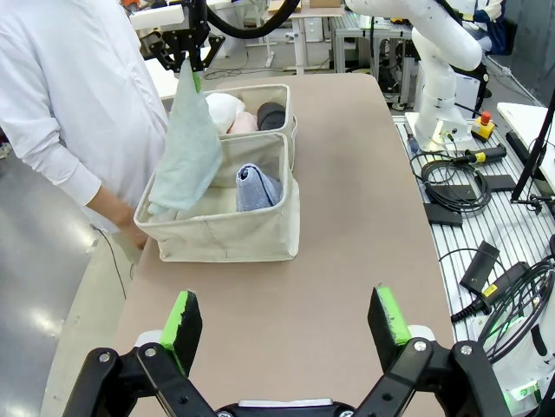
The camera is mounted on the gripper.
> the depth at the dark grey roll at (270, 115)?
752 millimeters
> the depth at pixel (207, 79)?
3655 millimeters
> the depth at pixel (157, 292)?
558 millimeters
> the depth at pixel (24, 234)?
2053 millimeters
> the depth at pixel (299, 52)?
2404 millimeters
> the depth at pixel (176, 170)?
499 millimeters
